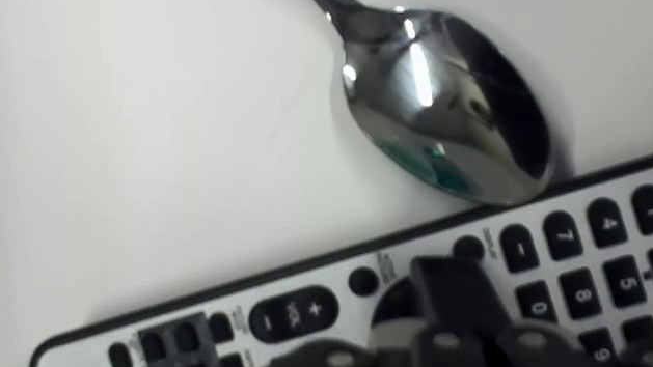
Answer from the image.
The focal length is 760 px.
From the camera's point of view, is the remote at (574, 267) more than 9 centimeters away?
yes
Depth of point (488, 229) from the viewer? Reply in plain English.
The depth is 18 centimeters.
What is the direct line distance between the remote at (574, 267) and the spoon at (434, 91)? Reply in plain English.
roughly 5 centimeters
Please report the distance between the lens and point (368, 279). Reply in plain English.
19 centimeters from the camera.
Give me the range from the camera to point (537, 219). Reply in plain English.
Looks like 18 centimeters.
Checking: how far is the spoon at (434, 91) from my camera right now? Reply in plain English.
Roughly 18 centimeters.
